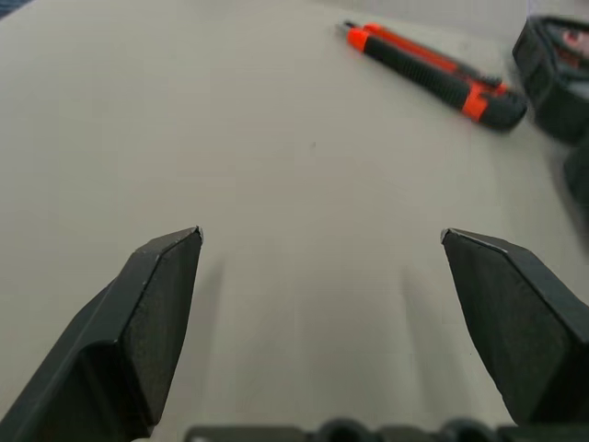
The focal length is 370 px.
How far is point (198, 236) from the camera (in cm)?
10.3
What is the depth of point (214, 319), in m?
0.127
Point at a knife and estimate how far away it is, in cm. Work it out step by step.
Pixel: (432, 79)
Edge pixels: (345, 36), (522, 116)
Apparent size = √((522 - 345)² + (116 - 36)²) = 194 px
Actual size ≈ 13.8 cm
Depth = focal length × actual size / apparent size = 370 × 13.8 / 194 = 26.3 cm
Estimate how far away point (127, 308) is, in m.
0.062
